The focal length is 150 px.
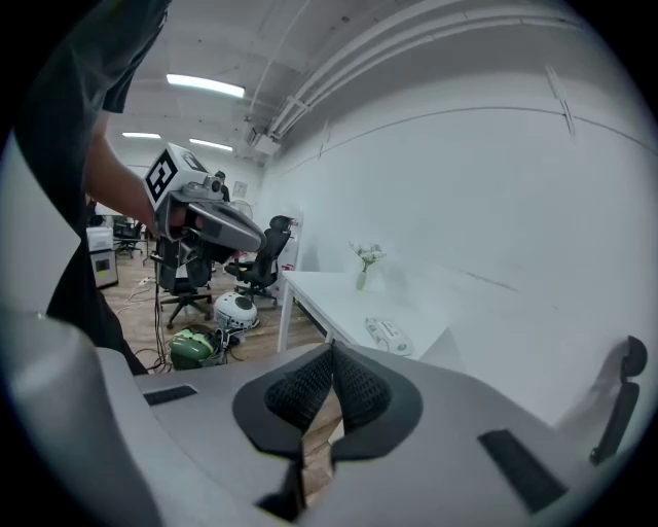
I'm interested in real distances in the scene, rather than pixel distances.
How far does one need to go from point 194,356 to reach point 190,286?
71.8cm

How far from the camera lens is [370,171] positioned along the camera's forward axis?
138.2 centimetres

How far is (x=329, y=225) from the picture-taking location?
73.12 inches

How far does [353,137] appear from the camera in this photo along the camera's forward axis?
5.199ft

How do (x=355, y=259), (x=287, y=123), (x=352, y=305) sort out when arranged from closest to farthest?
1. (x=352, y=305)
2. (x=355, y=259)
3. (x=287, y=123)

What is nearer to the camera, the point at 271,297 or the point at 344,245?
the point at 344,245

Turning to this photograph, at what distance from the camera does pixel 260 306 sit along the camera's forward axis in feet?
7.085

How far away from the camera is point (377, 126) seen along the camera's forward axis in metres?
1.291

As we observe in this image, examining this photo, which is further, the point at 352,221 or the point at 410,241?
the point at 352,221

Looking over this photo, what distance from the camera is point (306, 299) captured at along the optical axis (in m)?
0.875

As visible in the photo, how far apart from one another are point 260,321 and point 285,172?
3.221 metres

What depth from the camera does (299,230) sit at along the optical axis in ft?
8.015

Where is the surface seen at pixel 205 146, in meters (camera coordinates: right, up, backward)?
(-4.039, 3.851, -3.522)

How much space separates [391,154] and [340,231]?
91.3cm

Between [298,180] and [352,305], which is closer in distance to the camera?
[352,305]

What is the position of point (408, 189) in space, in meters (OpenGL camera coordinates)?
(0.621, 0.591, -1.081)

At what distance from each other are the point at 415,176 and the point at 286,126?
2716 millimetres

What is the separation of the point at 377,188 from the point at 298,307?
1.969 m

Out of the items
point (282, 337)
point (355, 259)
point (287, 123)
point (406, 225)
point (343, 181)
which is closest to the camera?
point (406, 225)

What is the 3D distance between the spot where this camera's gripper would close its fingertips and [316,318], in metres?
2.103

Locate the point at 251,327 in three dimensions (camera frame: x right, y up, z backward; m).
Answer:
(-0.916, -0.735, -1.651)

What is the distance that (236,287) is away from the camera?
2.311m

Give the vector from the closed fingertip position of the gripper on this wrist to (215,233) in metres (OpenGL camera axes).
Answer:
(-0.132, 0.092, -0.057)

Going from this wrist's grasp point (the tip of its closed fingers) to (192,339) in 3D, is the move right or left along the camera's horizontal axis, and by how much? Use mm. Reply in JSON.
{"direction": "left", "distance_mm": 1097}

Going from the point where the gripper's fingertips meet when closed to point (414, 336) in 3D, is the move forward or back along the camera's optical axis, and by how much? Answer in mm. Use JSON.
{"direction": "forward", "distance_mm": 547}

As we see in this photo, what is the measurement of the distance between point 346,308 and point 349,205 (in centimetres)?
118.7

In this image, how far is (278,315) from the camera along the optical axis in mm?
2050
